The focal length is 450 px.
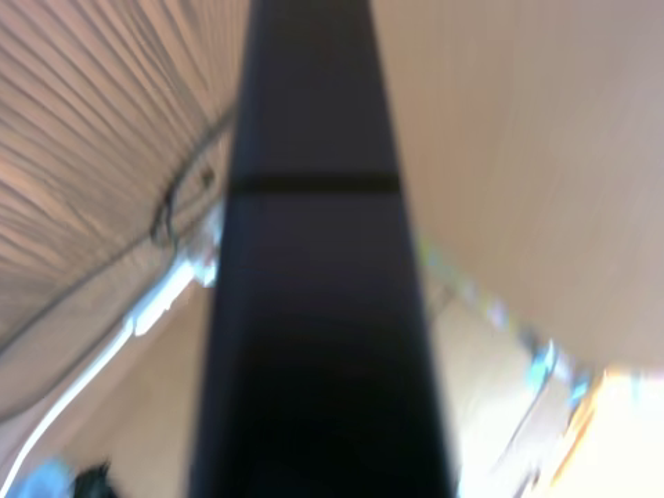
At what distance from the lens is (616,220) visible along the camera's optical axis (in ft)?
1.897

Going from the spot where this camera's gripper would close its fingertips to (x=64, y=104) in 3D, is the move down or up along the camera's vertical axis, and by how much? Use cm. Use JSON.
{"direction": "up", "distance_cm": 10.0}

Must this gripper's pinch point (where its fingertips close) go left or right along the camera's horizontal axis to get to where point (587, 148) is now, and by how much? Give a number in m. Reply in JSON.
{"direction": "right", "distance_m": 0.289}

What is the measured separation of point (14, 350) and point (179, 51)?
0.262 metres

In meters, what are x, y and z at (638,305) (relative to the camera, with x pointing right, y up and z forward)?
(0.466, -0.085, 0.700)

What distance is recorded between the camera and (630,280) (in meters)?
0.660

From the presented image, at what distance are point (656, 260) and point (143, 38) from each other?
644mm

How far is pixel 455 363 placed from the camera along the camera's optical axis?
3.447 ft

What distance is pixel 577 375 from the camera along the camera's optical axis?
111.0 cm

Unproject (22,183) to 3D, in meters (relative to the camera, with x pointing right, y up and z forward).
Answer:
(-0.150, 0.032, 0.209)

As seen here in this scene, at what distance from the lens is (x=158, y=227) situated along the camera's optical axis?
43.0 centimetres

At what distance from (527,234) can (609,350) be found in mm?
352

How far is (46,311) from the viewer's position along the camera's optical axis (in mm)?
334

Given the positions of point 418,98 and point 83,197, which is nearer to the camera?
point 83,197

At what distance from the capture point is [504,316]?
1.076 meters

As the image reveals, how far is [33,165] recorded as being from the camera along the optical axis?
8.16 inches

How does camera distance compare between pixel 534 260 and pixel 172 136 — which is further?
pixel 534 260

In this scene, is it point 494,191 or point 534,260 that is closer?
point 494,191

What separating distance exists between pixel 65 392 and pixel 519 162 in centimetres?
65.3

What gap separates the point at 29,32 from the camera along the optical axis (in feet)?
0.513

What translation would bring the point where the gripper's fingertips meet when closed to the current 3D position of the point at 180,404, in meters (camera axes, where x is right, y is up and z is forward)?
(-0.313, -0.292, 0.830)

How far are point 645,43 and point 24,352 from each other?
22.43 inches

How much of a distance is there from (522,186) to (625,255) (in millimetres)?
165

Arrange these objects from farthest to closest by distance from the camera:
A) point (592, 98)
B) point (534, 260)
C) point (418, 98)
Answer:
point (534, 260) → point (418, 98) → point (592, 98)

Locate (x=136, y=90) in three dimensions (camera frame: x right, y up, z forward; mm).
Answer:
(-107, 87, 241)

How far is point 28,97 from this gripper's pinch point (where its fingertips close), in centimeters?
17.3

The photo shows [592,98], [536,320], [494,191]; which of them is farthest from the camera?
[536,320]
